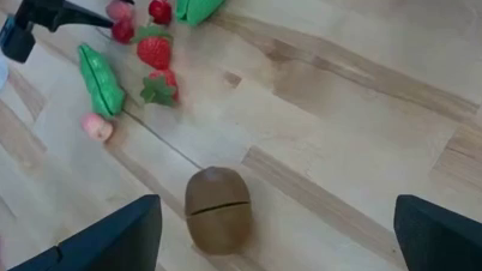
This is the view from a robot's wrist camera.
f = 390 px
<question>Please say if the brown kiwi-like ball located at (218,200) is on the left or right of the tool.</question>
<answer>left</answer>
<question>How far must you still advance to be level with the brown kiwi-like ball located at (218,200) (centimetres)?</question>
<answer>14.8</answer>
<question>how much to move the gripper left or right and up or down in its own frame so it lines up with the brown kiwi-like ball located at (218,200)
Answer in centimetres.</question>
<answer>3.5 left, 7.9 down</answer>
